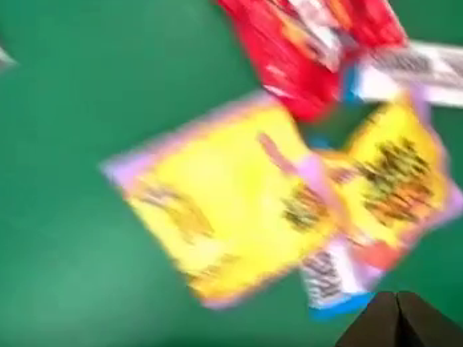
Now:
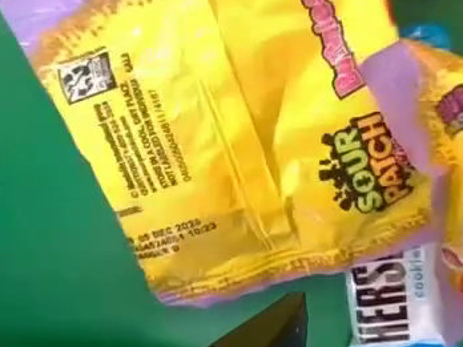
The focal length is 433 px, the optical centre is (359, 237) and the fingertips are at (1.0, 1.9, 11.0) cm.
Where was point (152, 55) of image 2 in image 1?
[187, 178]
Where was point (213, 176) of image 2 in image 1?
[229, 230]
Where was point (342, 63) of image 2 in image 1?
[282, 164]
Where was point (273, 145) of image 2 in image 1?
[258, 208]
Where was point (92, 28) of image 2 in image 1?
[156, 172]
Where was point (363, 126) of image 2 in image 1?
[299, 191]
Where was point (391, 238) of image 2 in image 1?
[323, 241]
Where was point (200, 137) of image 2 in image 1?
[218, 212]
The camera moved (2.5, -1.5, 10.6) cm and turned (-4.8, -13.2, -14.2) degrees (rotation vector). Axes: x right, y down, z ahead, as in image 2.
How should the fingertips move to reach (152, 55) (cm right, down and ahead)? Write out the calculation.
In image 1: (187, 178)
Lens distortion: small
Corrected for the turn = (187, 178) rotated by (4.8, 13.2, 14.2) degrees = (315, 118)
Disparity in x = 315 − 152 = 163 px
Pixels from centre = 315 − 359 = -44 px
Depth = (focal length × move right − pixels from centre × move ahead) / disparity = (433 × 2.5 − (-44) × 10.6) / 163 = (1082.5 − (-466.4)) / 163 = 1548.9 / 163 = 9.5 cm
Right of the camera = (x − centre x) × depth / focal length = (152 − 359) × 9.5 / 433 = -4.5 cm
Down from the camera = (y − centre y) × depth / focal length = (55 − 237) × 9.5 / 433 = -4.0 cm
From the fingertips = (right, down, depth) − fingertips = (-4.5, -4.0, 9.5) − (1.0, 1.9, 11.0) = (-5.5, -5.9, -1.5) cm
Between the fingers? no
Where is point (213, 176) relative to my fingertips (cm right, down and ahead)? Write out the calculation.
In image 1: (229, 230)
Lens distortion: small
Corrected for the turn = (229, 230) rotated by (4.8, 13.2, 14.2) degrees = (341, 176)
Disparity in x = 341 − 213 = 128 px
Pixels from centre = 341 − 359 = -18 px
Depth = (focal length × move right − pixels from centre × move ahead) / disparity = (433 × 2.5 − (-18) × 10.6) / 128 = (1082.5 − (-190.8)) / 128 = 1273.3 / 128 = 9.9 cm
Right of the camera = (x − centre x) × depth / focal length = (213 − 359) × 9.9 / 433 = -3.3 cm
Down from the camera = (y − centre y) × depth / focal length = (176 − 237) × 9.9 / 433 = -1.4 cm
From the fingertips = (right, down, depth) − fingertips = (-3.3, -1.4, 9.9) − (1.0, 1.9, 11.0) = (-4.3, -3.3, -1.1) cm
Between the fingers? no
